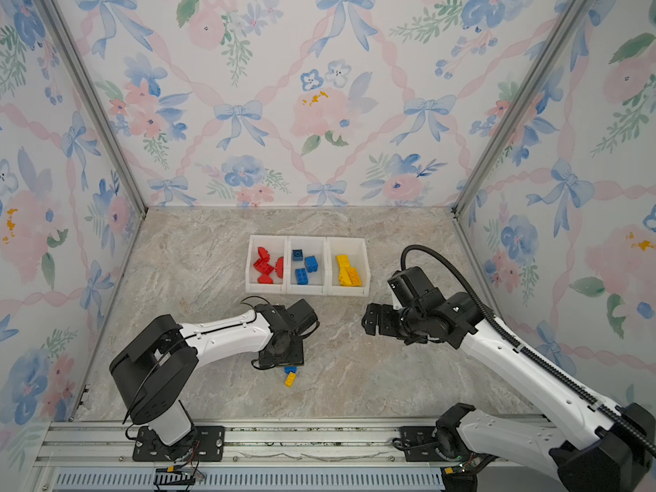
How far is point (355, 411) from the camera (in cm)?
80.4
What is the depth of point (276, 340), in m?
0.625
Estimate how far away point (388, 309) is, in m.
0.705
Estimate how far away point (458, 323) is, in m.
0.518
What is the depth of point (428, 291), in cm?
59.9
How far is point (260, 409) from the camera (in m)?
0.807
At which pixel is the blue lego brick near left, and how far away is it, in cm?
(302, 279), 101.8 cm
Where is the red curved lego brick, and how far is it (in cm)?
(264, 257), 106.9 cm
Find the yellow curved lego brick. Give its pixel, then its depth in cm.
(355, 281), 101.1 cm
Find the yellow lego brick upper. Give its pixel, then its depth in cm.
(344, 262), 106.0 cm
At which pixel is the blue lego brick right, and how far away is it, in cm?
(311, 262), 105.2 cm
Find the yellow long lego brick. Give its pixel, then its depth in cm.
(344, 281), 100.4 cm
